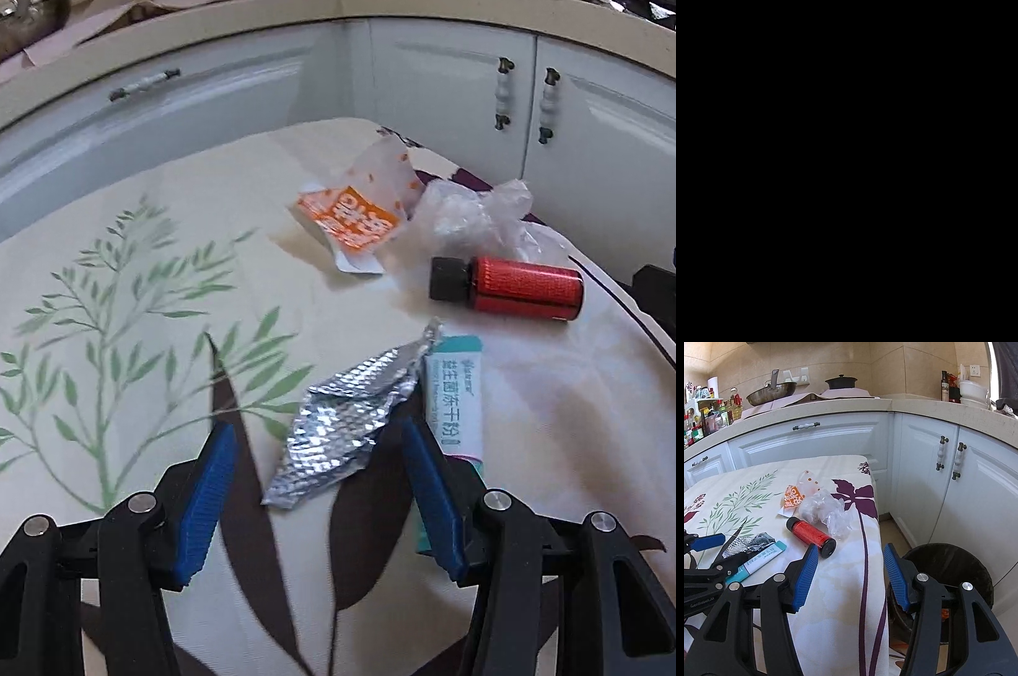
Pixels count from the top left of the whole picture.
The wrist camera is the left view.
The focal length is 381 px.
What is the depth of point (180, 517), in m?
0.07
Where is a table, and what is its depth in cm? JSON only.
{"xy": [66, 389], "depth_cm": 15.8}
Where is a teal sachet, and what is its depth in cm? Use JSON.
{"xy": [456, 401], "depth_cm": 12.7}
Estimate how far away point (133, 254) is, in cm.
23.3
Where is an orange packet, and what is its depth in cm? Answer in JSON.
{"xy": [351, 222], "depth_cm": 19.1}
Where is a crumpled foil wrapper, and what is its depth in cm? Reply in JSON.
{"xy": [344, 420], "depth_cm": 12.5}
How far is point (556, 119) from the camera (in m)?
0.40
